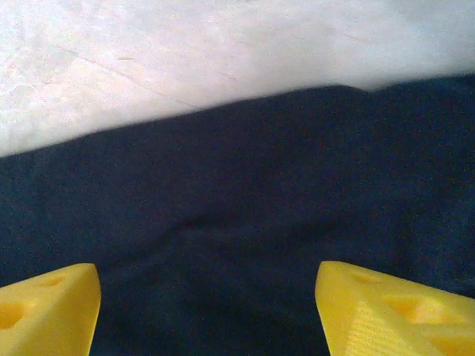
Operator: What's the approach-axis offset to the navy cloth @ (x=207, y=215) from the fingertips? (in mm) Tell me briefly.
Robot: About 41 mm, forward only.
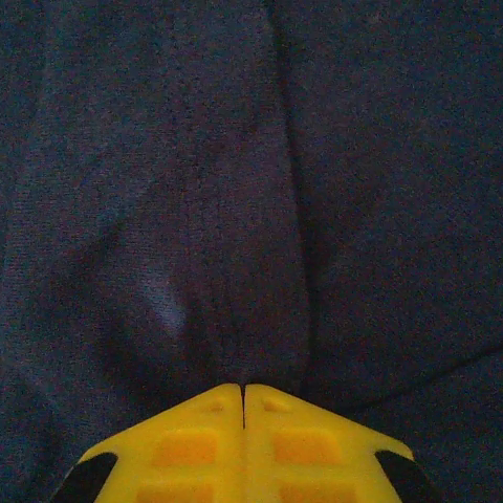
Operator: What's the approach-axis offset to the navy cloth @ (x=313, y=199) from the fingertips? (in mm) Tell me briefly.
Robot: About 18 mm, forward only.
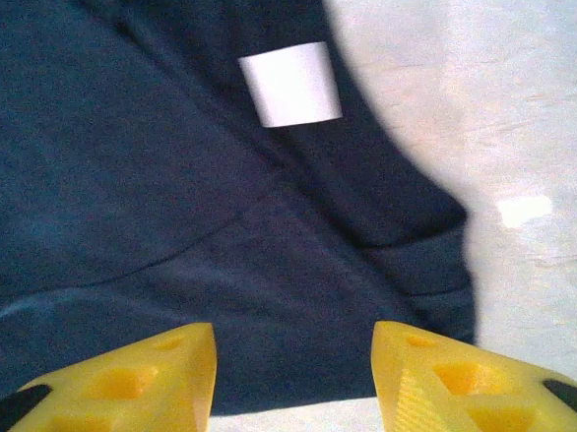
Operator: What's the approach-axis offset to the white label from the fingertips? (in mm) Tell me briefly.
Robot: About 68 mm, forward only.
